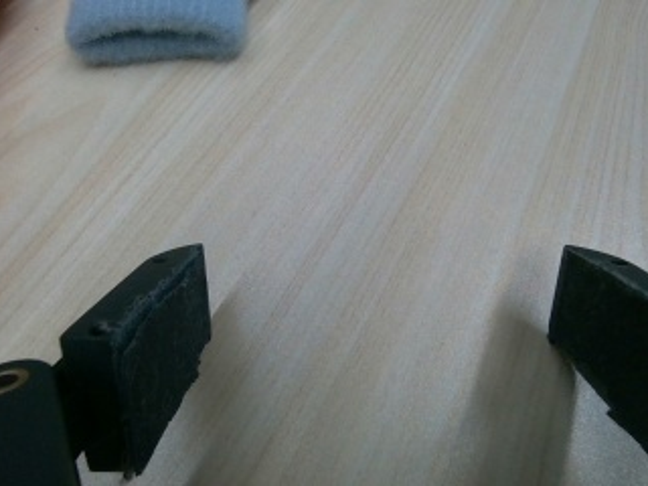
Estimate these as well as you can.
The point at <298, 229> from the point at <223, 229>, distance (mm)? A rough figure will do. 20
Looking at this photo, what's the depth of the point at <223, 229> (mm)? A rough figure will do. 118
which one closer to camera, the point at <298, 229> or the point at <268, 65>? point at <298, 229>
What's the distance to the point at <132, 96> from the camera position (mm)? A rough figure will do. 142
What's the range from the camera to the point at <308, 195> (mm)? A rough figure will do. 122
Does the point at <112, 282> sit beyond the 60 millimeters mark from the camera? yes
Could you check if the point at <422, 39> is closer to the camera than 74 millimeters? no
